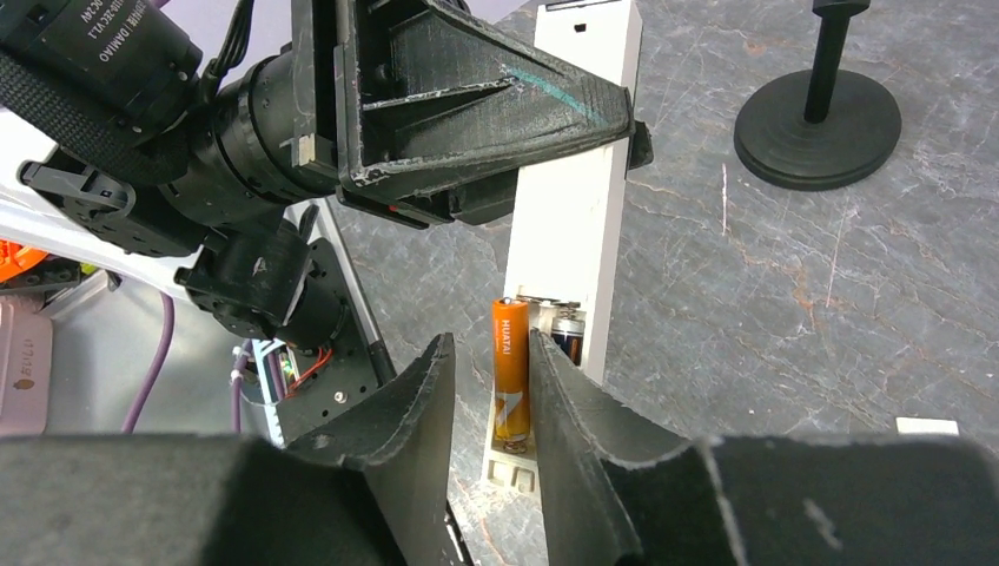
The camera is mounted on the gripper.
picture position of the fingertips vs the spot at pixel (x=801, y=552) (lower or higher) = higher
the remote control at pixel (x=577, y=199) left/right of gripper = right
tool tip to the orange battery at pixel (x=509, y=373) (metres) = 0.01
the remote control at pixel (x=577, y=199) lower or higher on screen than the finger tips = higher
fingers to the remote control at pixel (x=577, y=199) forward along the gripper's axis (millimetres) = 32
